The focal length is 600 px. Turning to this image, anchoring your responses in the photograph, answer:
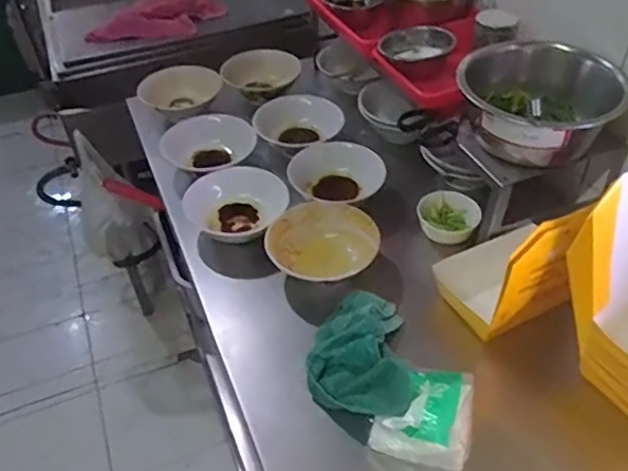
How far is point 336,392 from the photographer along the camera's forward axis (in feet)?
2.259

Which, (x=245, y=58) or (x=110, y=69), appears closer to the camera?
(x=245, y=58)

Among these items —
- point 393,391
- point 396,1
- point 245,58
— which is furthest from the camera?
point 245,58

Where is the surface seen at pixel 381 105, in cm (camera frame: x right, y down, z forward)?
(12.2, -23.8, 108.9)

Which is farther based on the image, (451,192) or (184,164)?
(184,164)

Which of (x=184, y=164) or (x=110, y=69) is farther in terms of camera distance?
(x=110, y=69)

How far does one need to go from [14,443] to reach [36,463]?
9.4 centimetres

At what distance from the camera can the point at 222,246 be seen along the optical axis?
0.910m

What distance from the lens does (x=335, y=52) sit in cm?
124.3

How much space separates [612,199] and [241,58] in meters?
0.780

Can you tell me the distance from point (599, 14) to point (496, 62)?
0.353 m

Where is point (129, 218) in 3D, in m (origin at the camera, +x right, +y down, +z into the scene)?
(-0.420, -0.040, 1.373)

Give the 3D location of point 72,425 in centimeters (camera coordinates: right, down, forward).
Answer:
(-64.2, 50.5, 161.1)

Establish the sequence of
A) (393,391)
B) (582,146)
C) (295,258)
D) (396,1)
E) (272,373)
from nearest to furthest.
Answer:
(393,391) < (582,146) < (295,258) < (396,1) < (272,373)

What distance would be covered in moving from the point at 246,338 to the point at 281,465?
0.297 m

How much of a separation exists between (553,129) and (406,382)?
1.137 ft

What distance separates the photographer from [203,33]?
57.19 inches

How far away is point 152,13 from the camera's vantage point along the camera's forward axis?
143.6cm

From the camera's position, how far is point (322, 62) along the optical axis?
1254 mm

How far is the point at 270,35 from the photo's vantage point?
5.099 feet

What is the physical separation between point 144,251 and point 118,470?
0.581 meters

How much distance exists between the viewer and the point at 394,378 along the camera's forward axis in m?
0.656

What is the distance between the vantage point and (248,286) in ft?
3.938
